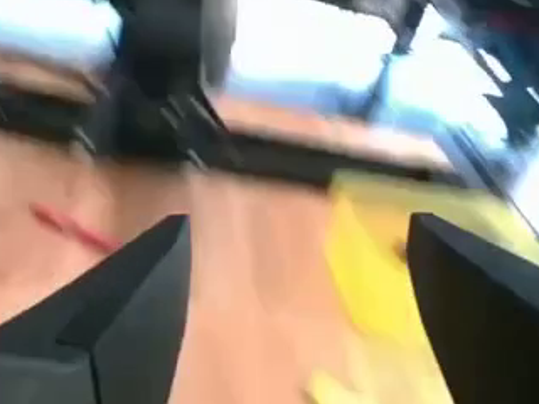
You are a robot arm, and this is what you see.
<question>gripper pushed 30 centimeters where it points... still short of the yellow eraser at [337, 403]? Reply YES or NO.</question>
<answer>NO.</answer>
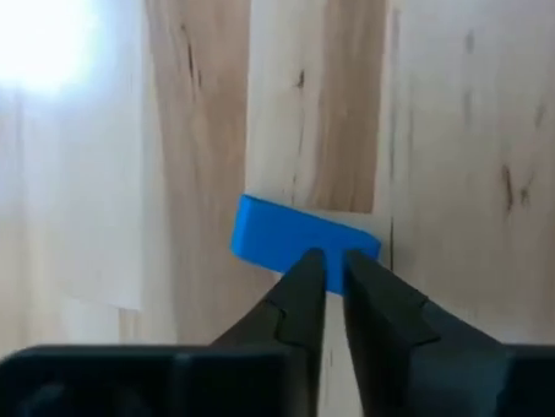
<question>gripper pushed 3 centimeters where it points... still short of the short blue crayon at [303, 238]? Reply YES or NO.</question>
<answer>NO.</answer>
